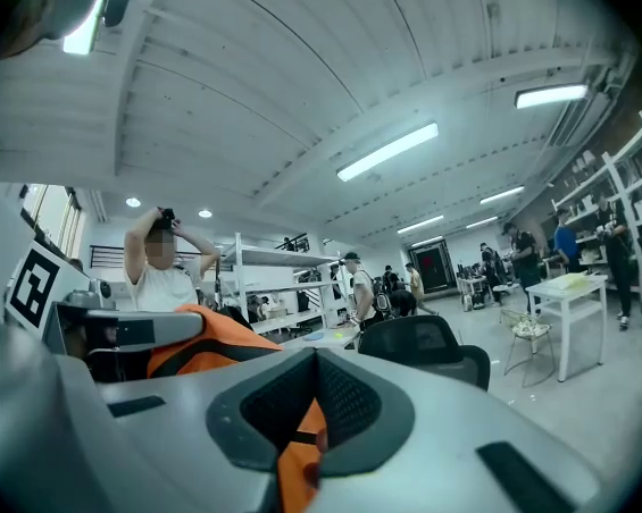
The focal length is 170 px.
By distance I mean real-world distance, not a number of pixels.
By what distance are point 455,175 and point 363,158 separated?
8.116ft

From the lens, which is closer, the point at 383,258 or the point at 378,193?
the point at 378,193

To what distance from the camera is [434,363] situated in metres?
0.479

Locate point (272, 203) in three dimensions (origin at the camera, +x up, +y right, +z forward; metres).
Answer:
(0.986, -0.898, 3.045)

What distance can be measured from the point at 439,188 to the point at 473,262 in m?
3.076

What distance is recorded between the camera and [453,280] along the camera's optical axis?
481.2 cm

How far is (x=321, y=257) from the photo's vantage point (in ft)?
9.344

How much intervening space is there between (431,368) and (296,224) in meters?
3.422

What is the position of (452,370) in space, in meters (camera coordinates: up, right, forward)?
(-0.392, 0.466, 0.448)

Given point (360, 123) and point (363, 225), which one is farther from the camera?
point (363, 225)

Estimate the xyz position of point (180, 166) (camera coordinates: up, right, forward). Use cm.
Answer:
(115.6, -174.2, 163.4)

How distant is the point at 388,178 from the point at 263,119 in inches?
89.12

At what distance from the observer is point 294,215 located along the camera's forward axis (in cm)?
356.4

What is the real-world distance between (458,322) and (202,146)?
217.22 inches

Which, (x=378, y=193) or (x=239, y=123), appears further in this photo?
(x=378, y=193)

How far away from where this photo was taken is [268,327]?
1.733 meters

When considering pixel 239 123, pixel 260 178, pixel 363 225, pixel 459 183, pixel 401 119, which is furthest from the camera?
pixel 363 225

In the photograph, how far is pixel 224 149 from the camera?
1651mm

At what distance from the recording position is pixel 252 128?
150.9cm

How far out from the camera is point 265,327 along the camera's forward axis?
171.7cm

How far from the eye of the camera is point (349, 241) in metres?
5.219

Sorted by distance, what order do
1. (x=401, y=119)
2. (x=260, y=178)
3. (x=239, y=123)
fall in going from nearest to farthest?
(x=239, y=123) < (x=401, y=119) < (x=260, y=178)

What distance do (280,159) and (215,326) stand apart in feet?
7.764
